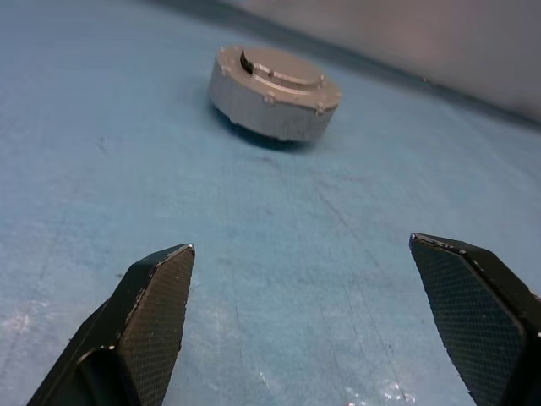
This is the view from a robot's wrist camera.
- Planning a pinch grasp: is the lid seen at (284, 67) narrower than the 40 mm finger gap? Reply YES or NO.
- NO
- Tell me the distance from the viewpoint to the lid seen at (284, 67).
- 0.225 m
